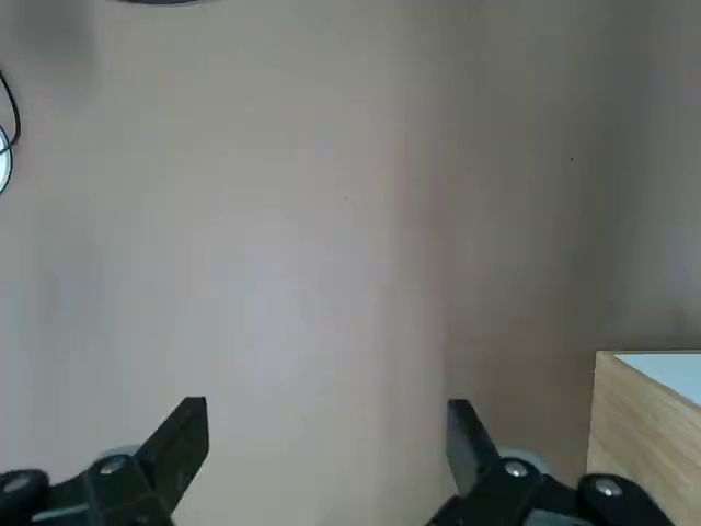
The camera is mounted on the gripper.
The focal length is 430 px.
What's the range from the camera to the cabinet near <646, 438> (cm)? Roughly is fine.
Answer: 49 cm
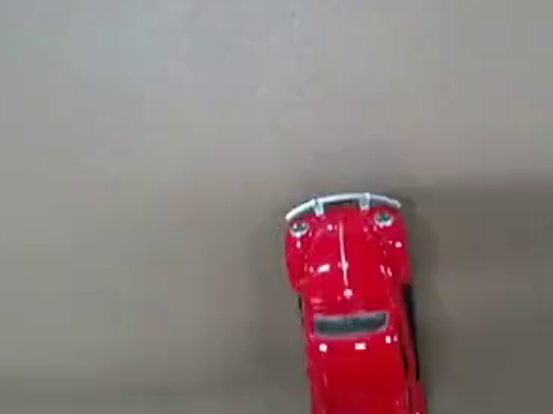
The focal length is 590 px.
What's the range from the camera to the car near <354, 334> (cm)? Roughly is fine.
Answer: 20 cm
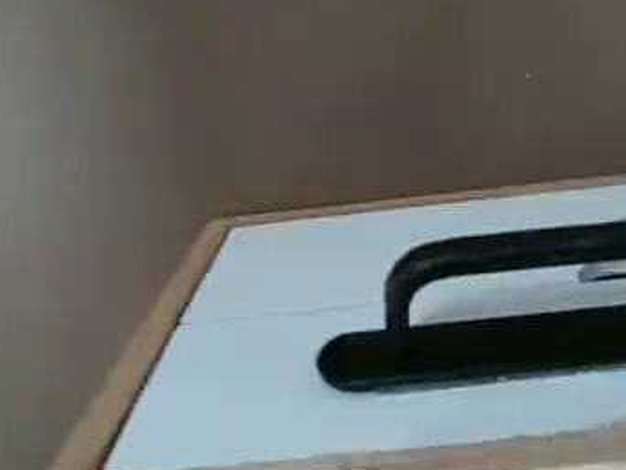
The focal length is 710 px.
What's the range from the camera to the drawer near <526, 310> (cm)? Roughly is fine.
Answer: 21 cm
